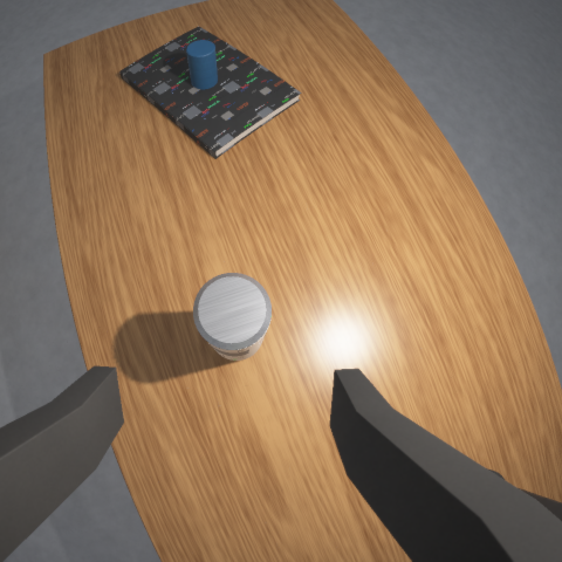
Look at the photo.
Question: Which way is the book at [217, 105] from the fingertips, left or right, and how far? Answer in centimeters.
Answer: left by 3.7 centimeters

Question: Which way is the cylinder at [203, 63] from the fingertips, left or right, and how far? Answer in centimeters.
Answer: left by 5.3 centimeters

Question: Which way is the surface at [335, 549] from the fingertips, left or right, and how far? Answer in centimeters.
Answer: right by 9.5 centimeters

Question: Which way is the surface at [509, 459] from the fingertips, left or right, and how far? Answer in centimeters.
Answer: right by 31.9 centimeters

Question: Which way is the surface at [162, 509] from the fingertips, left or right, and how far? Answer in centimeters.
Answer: left by 8.4 centimeters

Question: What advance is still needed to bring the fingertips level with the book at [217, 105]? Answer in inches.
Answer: approximately 14.1 inches

